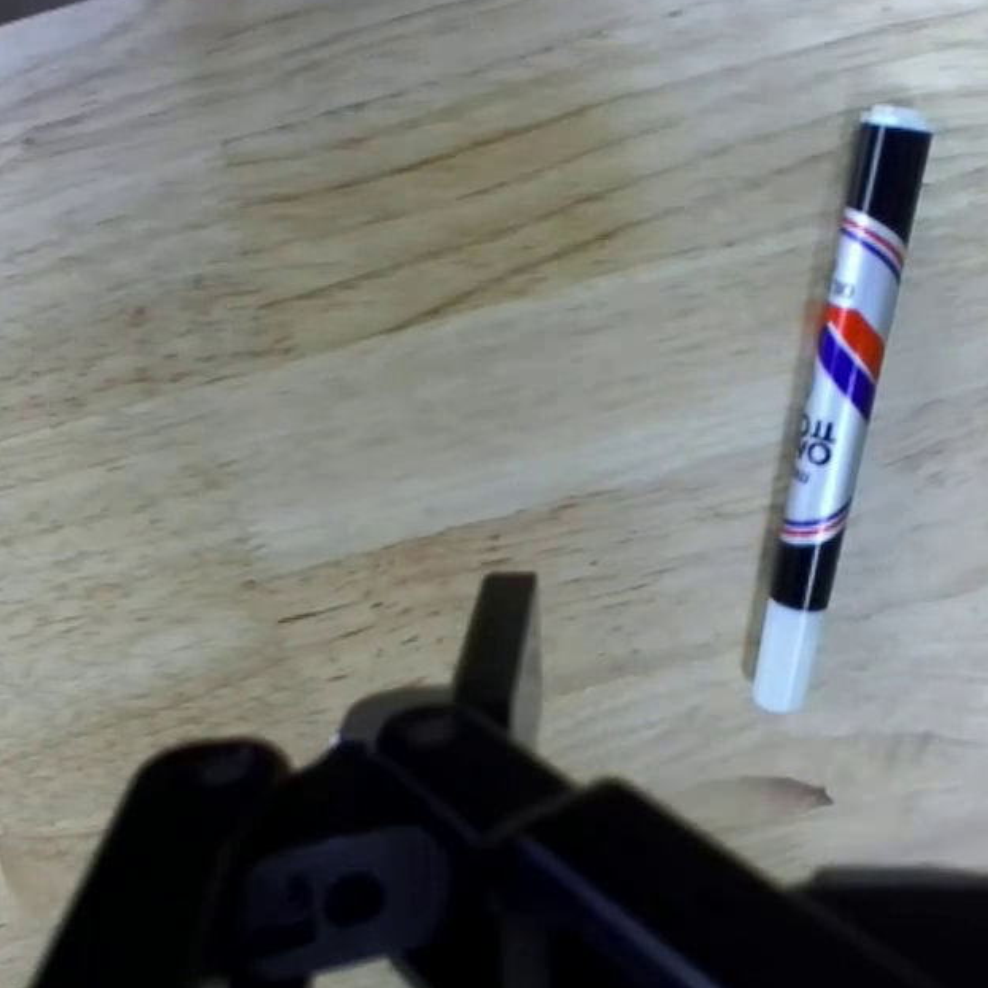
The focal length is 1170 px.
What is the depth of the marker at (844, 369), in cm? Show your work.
True size ≈ 14.7 cm
Edge pixels: (770, 711), (901, 108)
Apparent size = √((901 − 770)² + (711 − 108)²) = 617 px
Depth = focal length × true size ÷ apparent size = 1170 × 14.7 ÷ 617 = 27.9 cm
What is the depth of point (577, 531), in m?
0.293
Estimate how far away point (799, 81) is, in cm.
26.3
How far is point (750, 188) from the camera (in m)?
0.270
